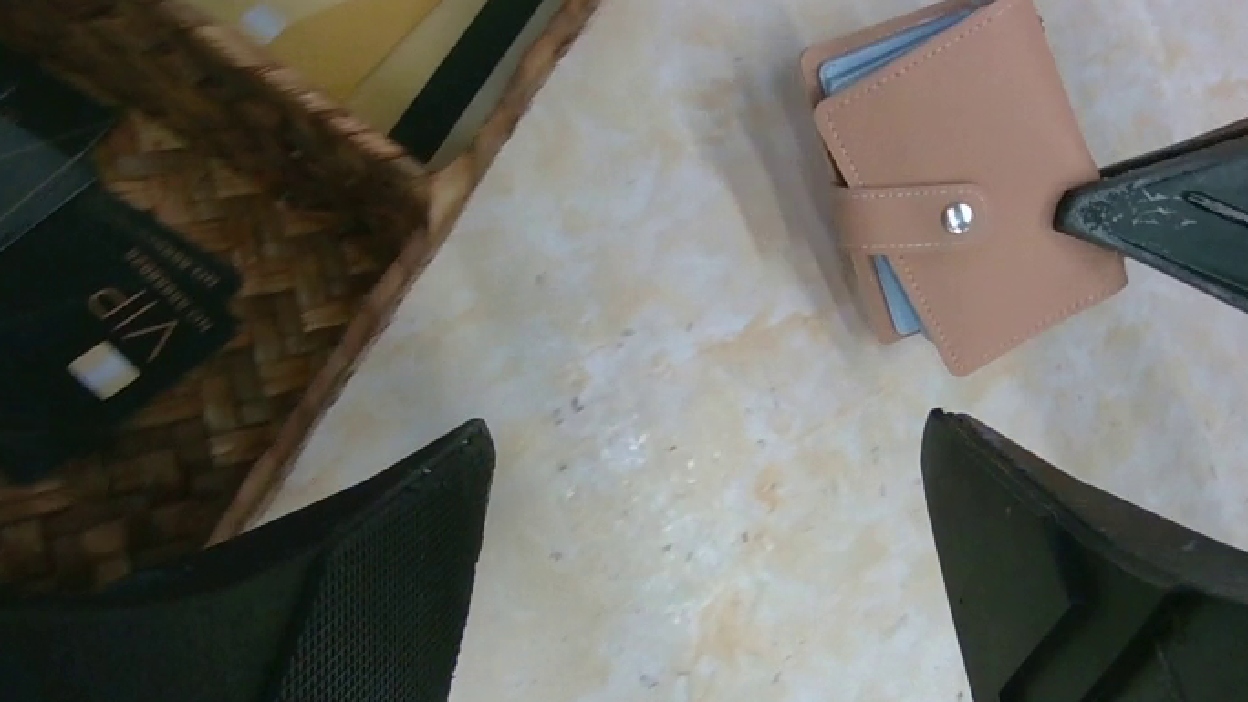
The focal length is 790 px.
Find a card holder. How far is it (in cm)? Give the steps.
Position in the image: (949, 135)
Endpoints: (903, 17), (1015, 345)
Span in pixels = √((1015 − 903)² + (345 − 17)²) = 347 px
Physical span ≈ 11.4 cm
Depth = focal length × physical span / span in pixels = 790 × 11.4 / 347 = 26.0 cm
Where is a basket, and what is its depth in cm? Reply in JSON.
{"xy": [236, 154], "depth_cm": 18.7}
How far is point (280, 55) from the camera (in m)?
0.205
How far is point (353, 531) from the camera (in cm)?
8.9
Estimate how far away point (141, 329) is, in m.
0.187
